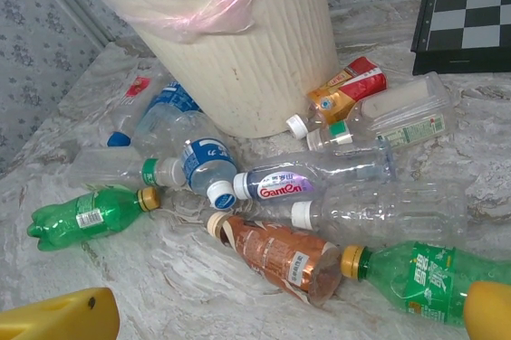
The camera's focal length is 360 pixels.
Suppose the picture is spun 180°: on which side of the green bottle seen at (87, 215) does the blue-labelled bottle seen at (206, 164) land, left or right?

Left.

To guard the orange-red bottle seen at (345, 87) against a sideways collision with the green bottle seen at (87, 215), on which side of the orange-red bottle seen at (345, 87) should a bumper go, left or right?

Left.

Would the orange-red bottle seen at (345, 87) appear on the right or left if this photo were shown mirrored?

Left.

